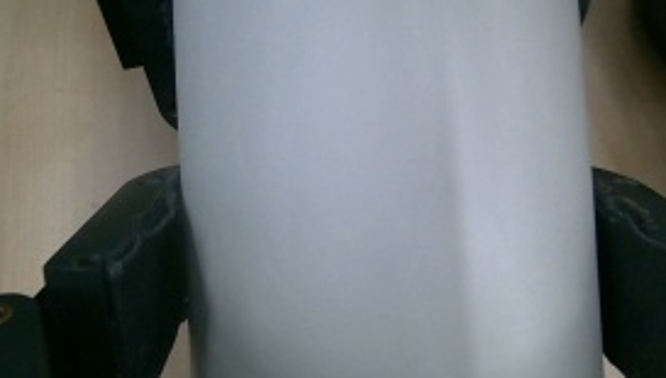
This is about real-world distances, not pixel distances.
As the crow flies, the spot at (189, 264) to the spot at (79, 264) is 2.0 cm.
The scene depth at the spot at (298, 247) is 7.0 cm.
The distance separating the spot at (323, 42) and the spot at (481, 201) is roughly 2.9 cm.
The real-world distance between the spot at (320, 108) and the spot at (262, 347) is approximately 3.3 cm.
